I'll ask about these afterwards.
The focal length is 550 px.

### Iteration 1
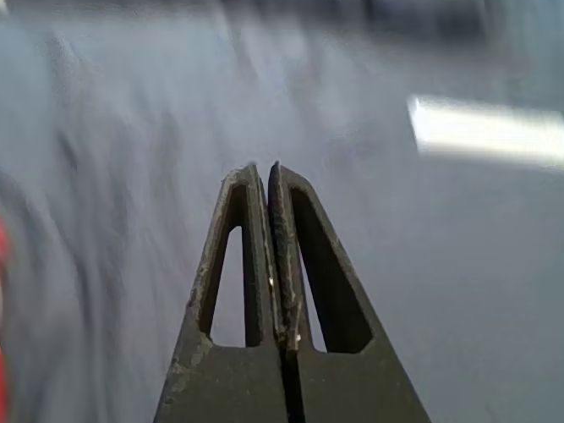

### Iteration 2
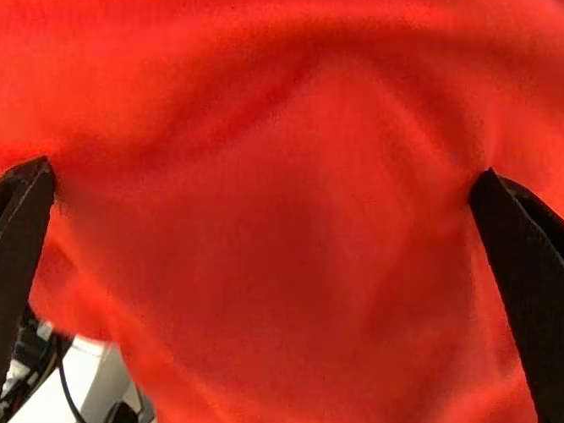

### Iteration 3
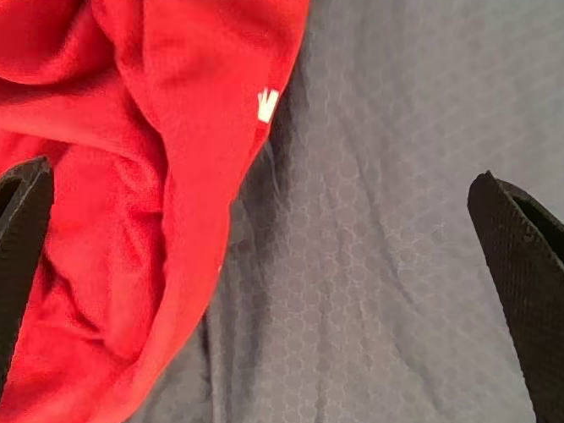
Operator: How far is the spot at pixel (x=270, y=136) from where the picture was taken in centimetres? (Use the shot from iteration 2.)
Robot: Somewhere near 12.2 cm.
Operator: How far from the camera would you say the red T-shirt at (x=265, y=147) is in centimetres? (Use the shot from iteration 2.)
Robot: Roughly 12.2 cm from the viewpoint.
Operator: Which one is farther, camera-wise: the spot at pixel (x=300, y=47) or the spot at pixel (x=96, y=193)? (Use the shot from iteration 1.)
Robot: The spot at pixel (x=300, y=47), I'd say.
